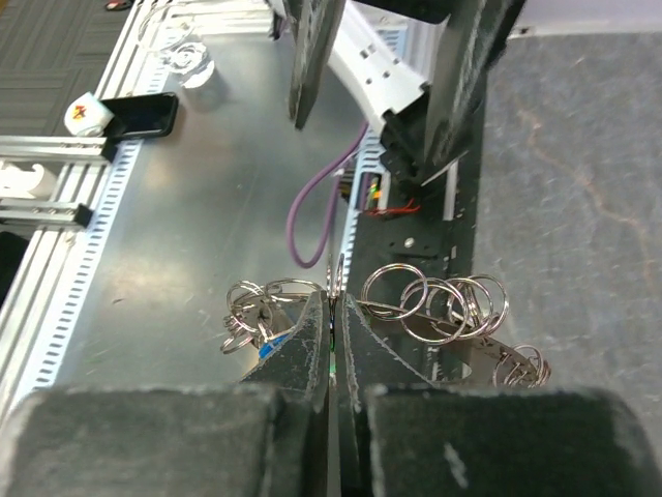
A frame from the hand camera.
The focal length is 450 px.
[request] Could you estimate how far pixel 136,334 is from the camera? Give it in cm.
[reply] It's about 56.6 cm away.
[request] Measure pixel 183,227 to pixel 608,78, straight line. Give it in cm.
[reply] That's roughly 59.0 cm.
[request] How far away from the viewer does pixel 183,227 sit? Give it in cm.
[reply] Close to 61.0 cm.
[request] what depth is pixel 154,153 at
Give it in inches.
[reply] The depth is 26.3 in.
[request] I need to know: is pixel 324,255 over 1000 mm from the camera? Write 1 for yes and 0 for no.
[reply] 0
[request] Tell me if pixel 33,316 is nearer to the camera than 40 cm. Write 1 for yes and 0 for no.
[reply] 0
